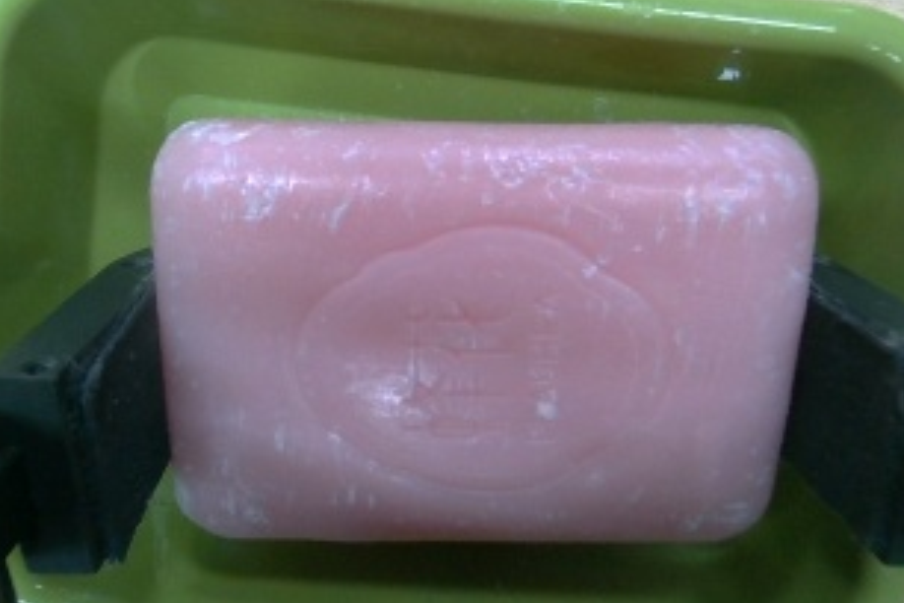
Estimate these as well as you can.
[request] For the pink soap bar, the stationary target, which direction must the green dish near [143, 25] be moved horizontally in the image?
[reply] right
[request] Based on the image, is the pink soap bar less than 2.4 centimetres across? (Y/N)
[reply] N
[request] Vertically in the image, from the green dish near [143, 25] to the pink soap bar: up or down?
[reply] down
